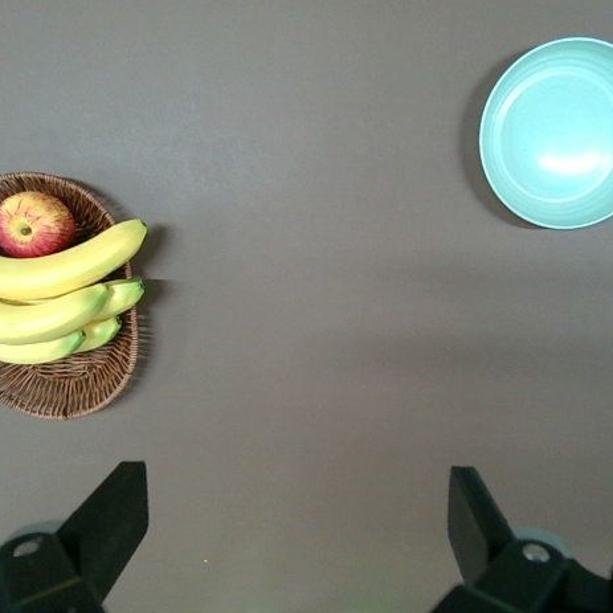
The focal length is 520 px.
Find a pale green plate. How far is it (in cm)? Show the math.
Position in the image: (569, 133)
Edges: (571, 39), (571, 229)
Span in pixels = 229 - 39 = 190 px
Actual span ≈ 19.9 cm
Depth = focal length × actual span / span in pixels = 520 × 19.9 / 190 = 54.5 cm
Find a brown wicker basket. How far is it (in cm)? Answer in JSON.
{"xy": [61, 383], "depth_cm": 60.3}
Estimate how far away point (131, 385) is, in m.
0.618
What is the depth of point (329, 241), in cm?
58.9
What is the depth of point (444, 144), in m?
0.571
